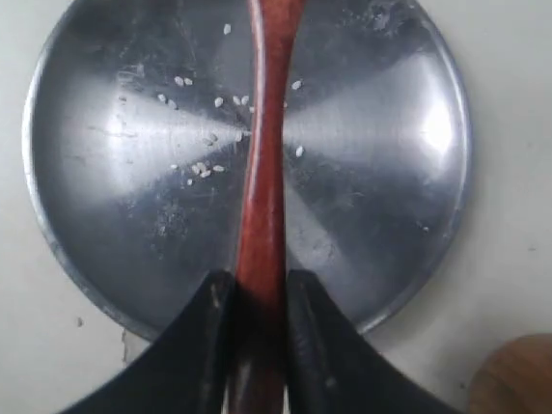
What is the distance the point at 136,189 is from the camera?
0.688 ft

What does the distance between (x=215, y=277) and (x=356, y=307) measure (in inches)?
4.31

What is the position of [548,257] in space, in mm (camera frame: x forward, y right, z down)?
(232, 129, 23)

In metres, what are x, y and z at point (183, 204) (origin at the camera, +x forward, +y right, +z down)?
(0.211, -0.041, -0.001)

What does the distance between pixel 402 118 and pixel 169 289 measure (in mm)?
130

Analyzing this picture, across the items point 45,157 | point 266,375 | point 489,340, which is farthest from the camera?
point 489,340

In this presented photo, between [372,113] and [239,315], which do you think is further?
[372,113]

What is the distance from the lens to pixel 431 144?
0.716 feet

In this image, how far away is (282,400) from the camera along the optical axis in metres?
0.107

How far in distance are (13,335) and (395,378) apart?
0.184 m

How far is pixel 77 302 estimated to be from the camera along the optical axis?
0.677 ft

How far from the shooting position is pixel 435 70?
0.715ft

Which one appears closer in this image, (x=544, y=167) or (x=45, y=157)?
(x=45, y=157)

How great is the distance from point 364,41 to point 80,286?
165 mm

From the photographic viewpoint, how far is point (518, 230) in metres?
0.231

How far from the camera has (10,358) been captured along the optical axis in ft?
0.664

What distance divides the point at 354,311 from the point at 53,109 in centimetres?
15.7

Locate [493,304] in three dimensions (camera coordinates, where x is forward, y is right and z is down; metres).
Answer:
(0.227, 0.100, 0.045)

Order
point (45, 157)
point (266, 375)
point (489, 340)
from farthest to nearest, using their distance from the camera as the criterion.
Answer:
point (489, 340) > point (45, 157) > point (266, 375)

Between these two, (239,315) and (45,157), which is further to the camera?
(45,157)

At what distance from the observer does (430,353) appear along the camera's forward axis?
0.729 feet

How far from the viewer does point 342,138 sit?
0.720 feet

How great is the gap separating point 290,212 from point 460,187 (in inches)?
3.00
